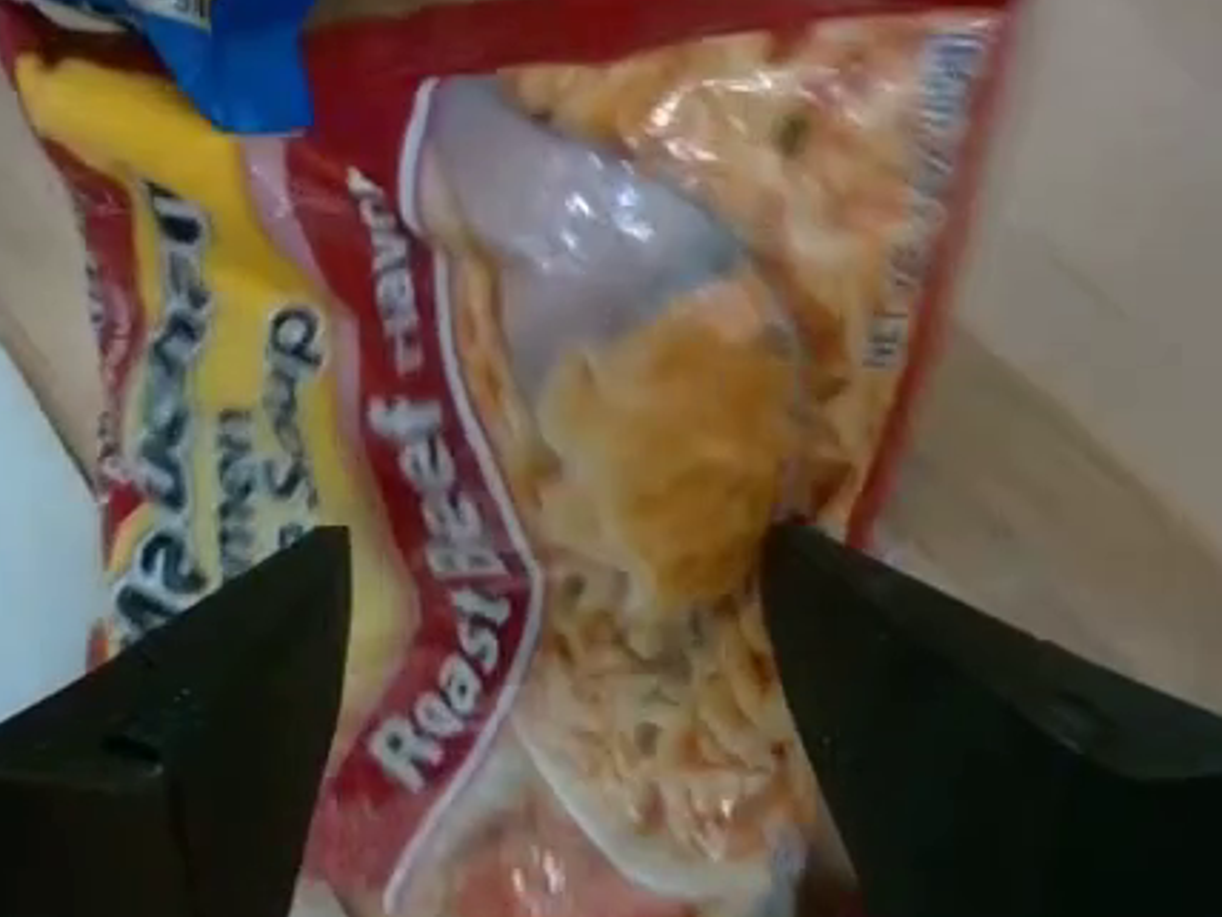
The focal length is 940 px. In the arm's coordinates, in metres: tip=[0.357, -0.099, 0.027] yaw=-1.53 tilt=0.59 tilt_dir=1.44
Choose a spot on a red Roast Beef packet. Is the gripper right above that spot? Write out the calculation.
Red Roast Beef packet: pixel (583, 424)
Spot straight below the gripper: (582, 575)
Error right in the picture ≈ 0.001 m
Error up in the picture ≈ 0.019 m
Picture right, in the arm's axes = (cos(yaw), sin(yaw)) = (cos(-1.53), sin(-1.53)) = (0.041, -0.999)
Picture up, in the arm's axes = (-sin(yaw), cos(yaw)) = (0.999, 0.041)
Move = error right × picture right + error up × picture up = 0.001 × (0.041, -0.999) + 0.019 × (0.999, 0.041) = (0.019, 0.000) m
Target = tip + move = (0.357, -0.099) + (0.019, 0.000) = (0.376, -0.099) m
Distance to move = √(0.019² + 0.000²) = 0.019 m
Lined up (within 0.02 m)? 0.019 < 0.02, so yes
